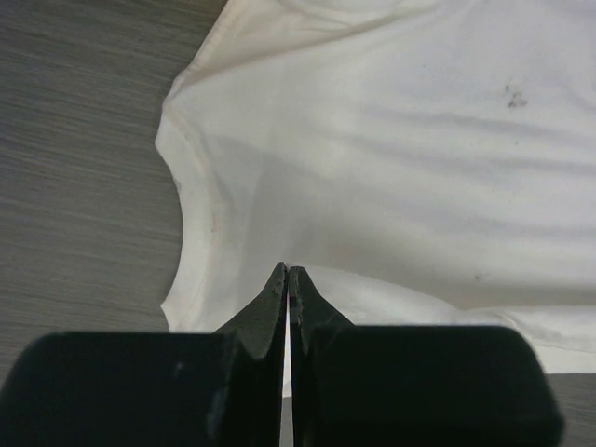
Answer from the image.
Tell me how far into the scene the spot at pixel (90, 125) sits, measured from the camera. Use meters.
0.264 meters
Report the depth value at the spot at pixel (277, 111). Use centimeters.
27.4 centimeters
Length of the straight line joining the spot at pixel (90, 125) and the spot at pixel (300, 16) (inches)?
6.7 inches
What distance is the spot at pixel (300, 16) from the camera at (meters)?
0.260 meters
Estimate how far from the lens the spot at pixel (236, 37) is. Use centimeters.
26.0 centimeters
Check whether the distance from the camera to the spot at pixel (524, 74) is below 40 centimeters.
Yes
